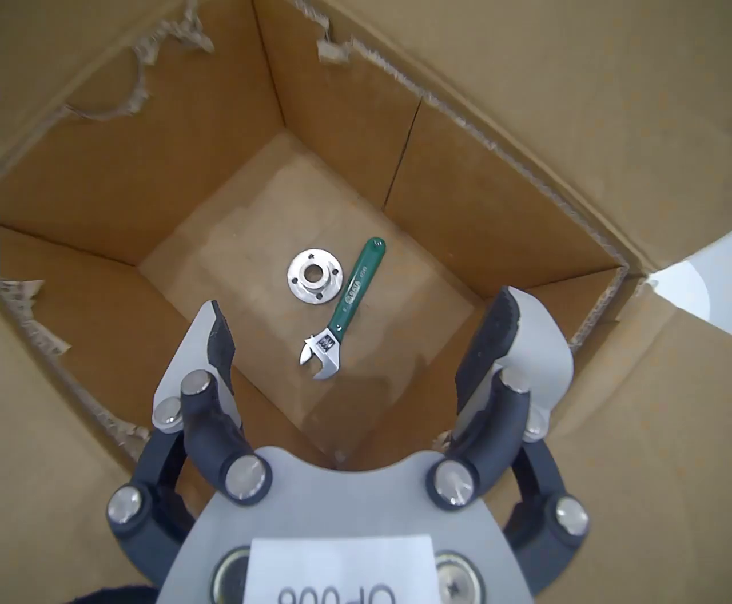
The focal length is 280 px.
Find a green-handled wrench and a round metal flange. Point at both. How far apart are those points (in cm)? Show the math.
Green-handled wrench: pixel (345, 306), depth ≈ 27.7 cm
Round metal flange: pixel (314, 275), depth ≈ 28.7 cm
Gap in the image plane ≈ 4.5 cm
Depth gap = 28.7 - 27.7 = 1.0 cm
Total distance = √(gap in the image plane² + depth gap²) = √(4.5² + 1.0²) = 4.6 cm
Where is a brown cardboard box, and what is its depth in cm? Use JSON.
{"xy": [486, 199], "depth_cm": 16.7}
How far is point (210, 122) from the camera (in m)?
0.233
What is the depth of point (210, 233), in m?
0.291
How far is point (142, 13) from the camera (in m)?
0.145
